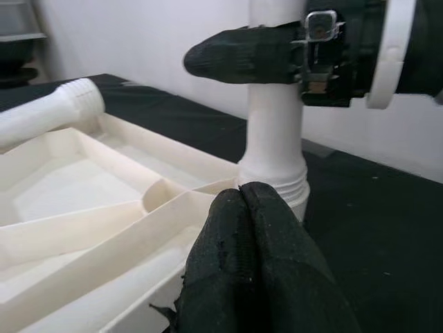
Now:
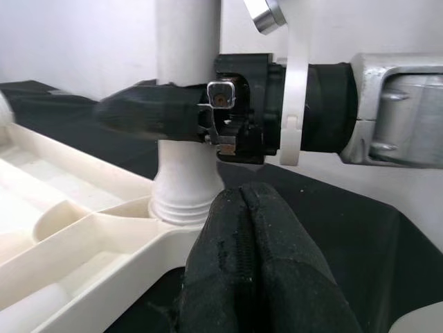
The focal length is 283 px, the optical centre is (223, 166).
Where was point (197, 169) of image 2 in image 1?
[284, 153]
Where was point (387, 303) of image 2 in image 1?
out of view
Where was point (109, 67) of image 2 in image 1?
[176, 58]
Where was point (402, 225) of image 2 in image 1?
out of view
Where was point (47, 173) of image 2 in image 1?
[134, 156]
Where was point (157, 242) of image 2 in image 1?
hidden
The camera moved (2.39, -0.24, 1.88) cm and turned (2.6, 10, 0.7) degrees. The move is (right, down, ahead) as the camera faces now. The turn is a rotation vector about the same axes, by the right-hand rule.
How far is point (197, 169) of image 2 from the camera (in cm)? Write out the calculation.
Same point in image 1: (284, 153)
Lens distortion: small
Corrected for the turn = (284, 153) rotated by (-2.6, -10, -0.7) degrees = (234, 166)
Disparity in x = 234 − 197 = 37 px
Pixels from centre = 234 − 223 = 11 px
Depth = (focal length × move right − pixels from centre × move ahead) ÷ disparity = (283 × 2.39 − 11 × 1.88) ÷ 37 = (676.37 − 20.68) ÷ 37 = 655.69 ÷ 37 = 17.7 cm
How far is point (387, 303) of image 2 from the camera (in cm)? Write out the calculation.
Same point in image 1: out of view, so can't triangulate
Depth ≈ 20.7 cm
